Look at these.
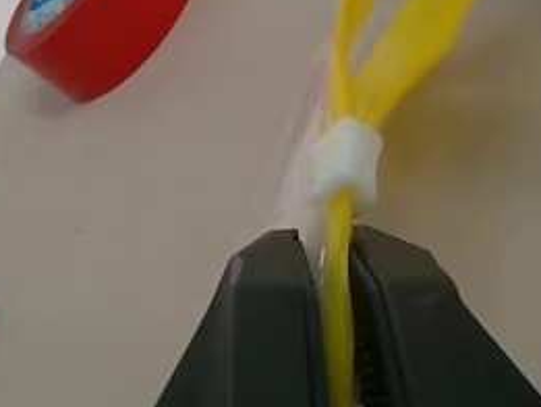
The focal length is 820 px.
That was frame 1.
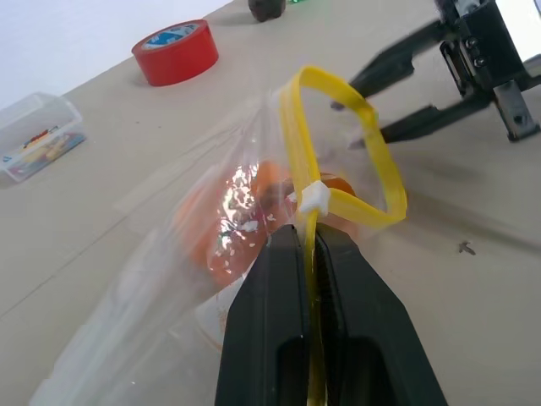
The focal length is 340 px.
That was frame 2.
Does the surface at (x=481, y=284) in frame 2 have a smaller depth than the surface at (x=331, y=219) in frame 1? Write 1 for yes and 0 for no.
0
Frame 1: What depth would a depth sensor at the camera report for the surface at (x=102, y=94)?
approx. 43.3 cm
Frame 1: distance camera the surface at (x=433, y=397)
approx. 6.6 cm
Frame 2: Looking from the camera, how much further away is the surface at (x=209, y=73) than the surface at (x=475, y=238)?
approx. 27.7 cm
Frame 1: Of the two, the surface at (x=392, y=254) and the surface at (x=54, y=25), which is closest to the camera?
the surface at (x=392, y=254)
